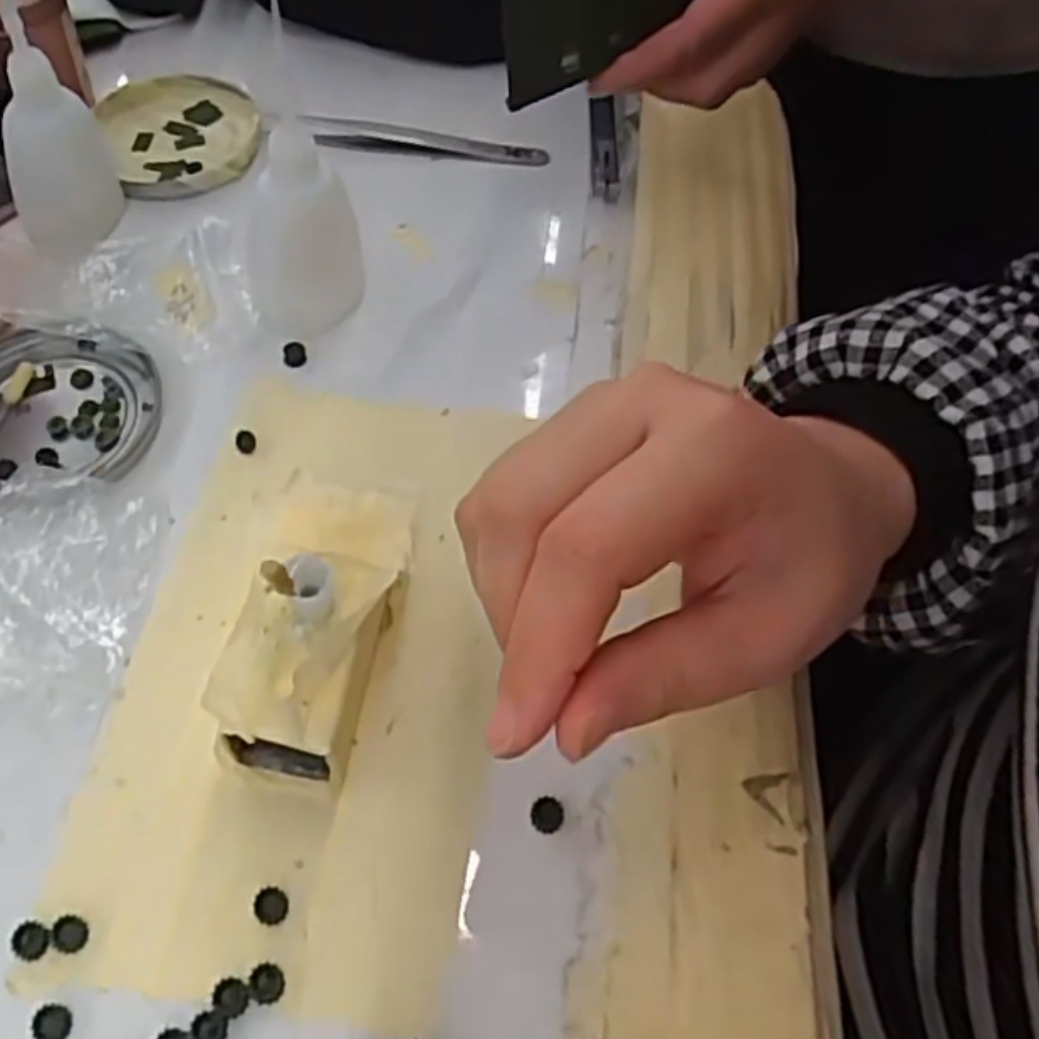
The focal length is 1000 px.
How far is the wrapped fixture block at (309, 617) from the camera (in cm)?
28.3
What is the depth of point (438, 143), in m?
0.445
